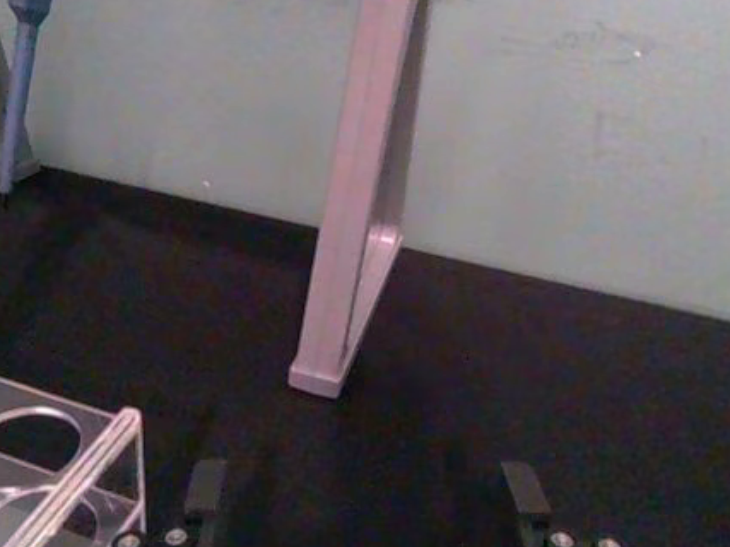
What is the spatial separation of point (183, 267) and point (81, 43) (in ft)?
0.620

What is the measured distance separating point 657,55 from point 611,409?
0.203 metres

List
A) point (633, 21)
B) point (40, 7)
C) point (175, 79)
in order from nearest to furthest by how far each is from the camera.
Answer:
point (40, 7) → point (633, 21) → point (175, 79)

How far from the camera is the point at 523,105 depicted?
1.377 ft

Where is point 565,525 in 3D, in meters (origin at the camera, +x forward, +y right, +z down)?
(0.279, 0.082, 0.103)

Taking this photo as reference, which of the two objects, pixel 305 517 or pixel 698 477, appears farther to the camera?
pixel 698 477

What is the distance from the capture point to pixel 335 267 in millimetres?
308

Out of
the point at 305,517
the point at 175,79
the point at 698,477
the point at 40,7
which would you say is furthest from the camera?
the point at 175,79

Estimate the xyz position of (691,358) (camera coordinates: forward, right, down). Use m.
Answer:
(0.405, 0.192, 0.050)

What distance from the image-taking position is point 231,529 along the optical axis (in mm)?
255

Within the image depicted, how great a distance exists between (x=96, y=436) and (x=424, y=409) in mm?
177

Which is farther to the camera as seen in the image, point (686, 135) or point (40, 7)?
point (686, 135)

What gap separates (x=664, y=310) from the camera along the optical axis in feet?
1.480

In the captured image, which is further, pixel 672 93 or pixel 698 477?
pixel 672 93

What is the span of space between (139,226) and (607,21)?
0.316 metres

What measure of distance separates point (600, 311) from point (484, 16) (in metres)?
0.197

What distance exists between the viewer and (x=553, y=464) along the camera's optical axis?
0.311 m

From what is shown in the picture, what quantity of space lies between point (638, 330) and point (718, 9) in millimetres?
188

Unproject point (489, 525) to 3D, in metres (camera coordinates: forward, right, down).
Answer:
(0.275, 0.050, 0.102)

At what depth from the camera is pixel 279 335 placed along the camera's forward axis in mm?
363

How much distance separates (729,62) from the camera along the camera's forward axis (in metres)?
0.386

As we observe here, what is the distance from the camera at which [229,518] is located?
10.18 inches

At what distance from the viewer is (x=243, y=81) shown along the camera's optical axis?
451mm
